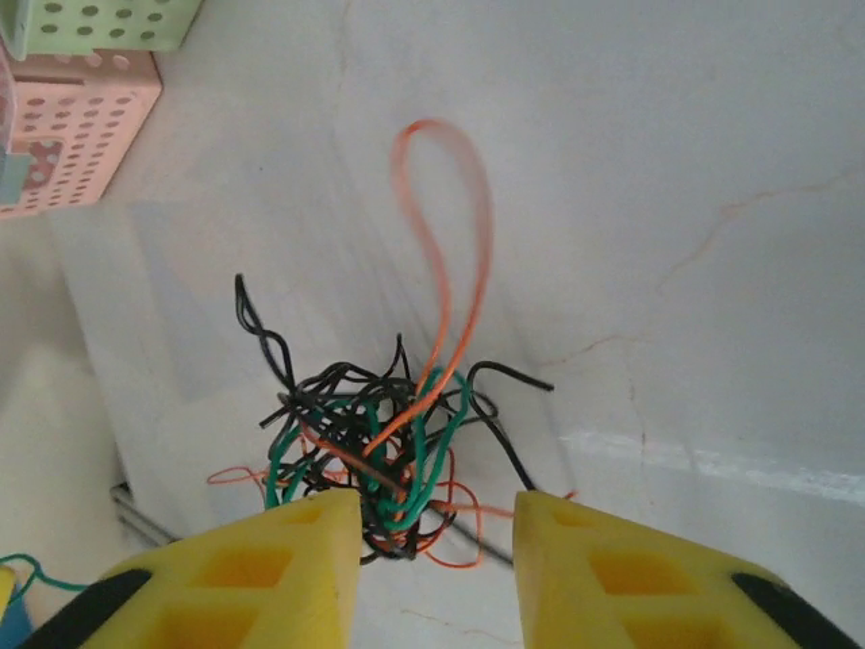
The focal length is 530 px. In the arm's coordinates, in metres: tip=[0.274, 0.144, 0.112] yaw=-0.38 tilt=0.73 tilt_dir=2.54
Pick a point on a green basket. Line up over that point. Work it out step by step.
Green basket: pixel (68, 27)
Spot straight below the gripper: (651, 355)
Gap right in the image ≈ -0.270 m
Gap up in the image ≈ 0.118 m
Image right, in the arm's axes = (cos(yaw), sin(yaw)) = (cos(-0.38), sin(-0.38)) = (0.929, -0.371)
Image up, in the arm's axes = (-sin(yaw), cos(yaw)) = (0.371, 0.929)
Move = gap right × image right + gap up × image up = -0.270 × (0.929, -0.371) + 0.118 × (0.371, 0.929) = (-0.207, 0.210) m
New position = tip + move = (0.274, 0.144) + (-0.207, 0.210) = (0.067, 0.354) m
Length of the move = √((-0.207)² + 0.210²) = 0.295 m
Lined up to begin with (within 0.02 m)? 0.295 ≥ 0.02, so no
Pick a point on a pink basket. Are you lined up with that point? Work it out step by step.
Pink basket: pixel (76, 111)
Spot straight below the gripper: (651, 355)
Gap right in the image ≈ -0.335 m
Gap up in the image ≈ 0.084 m
Image right, in the arm's axes = (cos(yaw), sin(yaw)) = (cos(-0.38), sin(-0.38)) = (0.929, -0.371)
Image up, in the arm's axes = (-sin(yaw), cos(yaw)) = (0.371, 0.929)
Move = gap right × image right + gap up × image up = -0.335 × (0.929, -0.371) + 0.084 × (0.371, 0.929) = (-0.280, 0.202) m
New position = tip + move = (0.274, 0.144) + (-0.280, 0.202) = (-0.006, 0.346) m
Length of the move = √((-0.280)² + 0.202²) = 0.345 m
Lined up (within 0.02 m)? 0.345 ≥ 0.02, so no
